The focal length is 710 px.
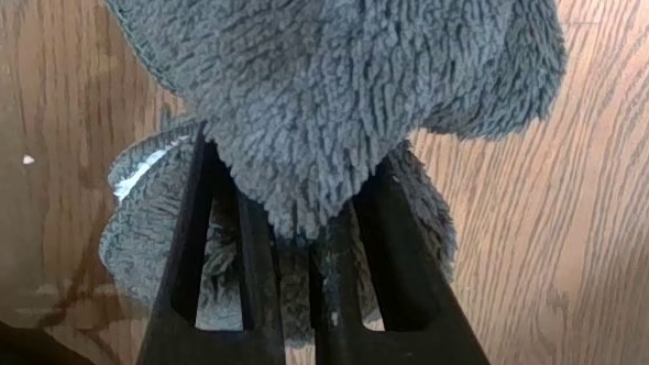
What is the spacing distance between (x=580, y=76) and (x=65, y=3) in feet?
1.093

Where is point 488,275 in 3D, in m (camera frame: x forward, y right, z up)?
(0.560, 0.119, -0.067)

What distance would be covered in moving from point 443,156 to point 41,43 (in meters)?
0.279

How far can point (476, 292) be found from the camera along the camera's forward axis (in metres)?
0.569

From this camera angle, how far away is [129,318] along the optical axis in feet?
1.762

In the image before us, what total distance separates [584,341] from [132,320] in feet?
1.167

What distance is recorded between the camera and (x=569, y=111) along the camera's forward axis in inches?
19.60

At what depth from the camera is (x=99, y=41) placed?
0.428 m

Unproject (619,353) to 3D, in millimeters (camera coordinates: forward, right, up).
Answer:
(614, 231, -134)

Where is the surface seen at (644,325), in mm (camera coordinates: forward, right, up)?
(602, 245, -110)

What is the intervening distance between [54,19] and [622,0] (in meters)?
0.353

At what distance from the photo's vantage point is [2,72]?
0.429 meters

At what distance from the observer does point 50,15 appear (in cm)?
41.5

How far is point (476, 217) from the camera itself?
0.531 m

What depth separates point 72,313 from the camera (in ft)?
1.740

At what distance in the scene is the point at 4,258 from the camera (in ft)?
1.639
